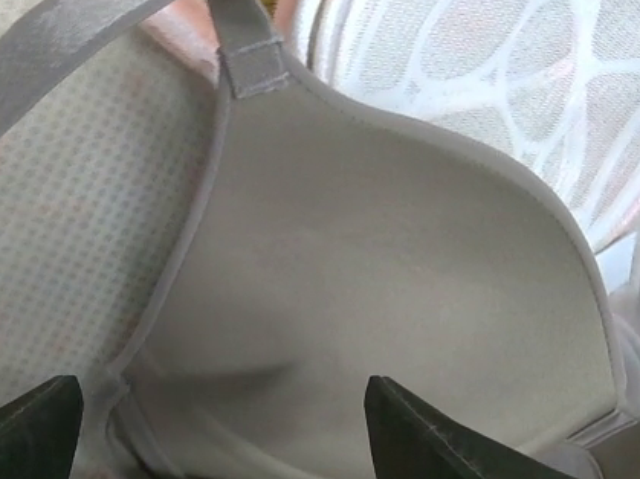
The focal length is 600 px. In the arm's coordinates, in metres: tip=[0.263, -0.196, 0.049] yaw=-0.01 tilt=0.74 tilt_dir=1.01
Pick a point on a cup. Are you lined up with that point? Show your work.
Cup: at (396, 293)
Spot straight below the gripper: (200, 374)
Offset right in the image ≈ 0.049 m
Offset up in the image ≈ 0.021 m
Image right, in the arm's axes = (cos(yaw), sin(yaw)) = (cos(-0.01), sin(-0.01)) = (1.000, -0.010)
Image up, in the arm's axes = (-sin(yaw), cos(yaw)) = (0.010, 1.000)
Move = offset right × image right + offset up × image up = 0.049 × (1.000, -0.010) + 0.021 × (0.010, 1.000) = (0.049, 0.021) m
Target = tip + move = (0.263, -0.196) + (0.049, 0.021) = (0.312, -0.175) m
Distance to move = √(0.049² + 0.021²) = 0.053 m
Lined up (within 0.02 m)? 0.053 ≥ 0.02, so no
